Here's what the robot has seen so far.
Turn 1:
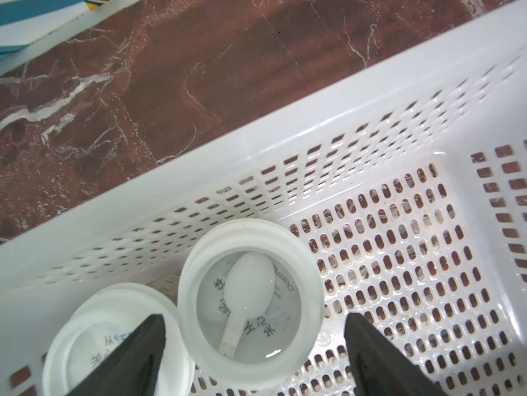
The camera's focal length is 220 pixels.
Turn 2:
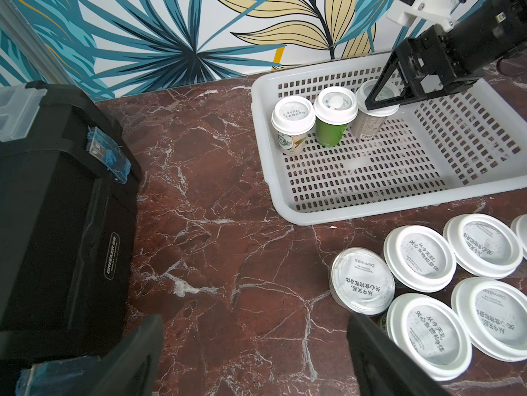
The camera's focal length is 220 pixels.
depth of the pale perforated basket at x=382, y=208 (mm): 259
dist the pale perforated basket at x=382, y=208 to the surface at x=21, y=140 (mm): 413
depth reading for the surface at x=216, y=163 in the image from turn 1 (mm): 81
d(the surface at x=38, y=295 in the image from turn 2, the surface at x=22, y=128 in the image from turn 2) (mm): 182
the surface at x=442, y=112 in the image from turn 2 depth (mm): 397
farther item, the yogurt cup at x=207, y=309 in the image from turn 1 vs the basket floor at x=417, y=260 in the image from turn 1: basket floor
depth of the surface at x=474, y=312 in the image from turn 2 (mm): 231
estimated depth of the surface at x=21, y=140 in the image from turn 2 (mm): 234
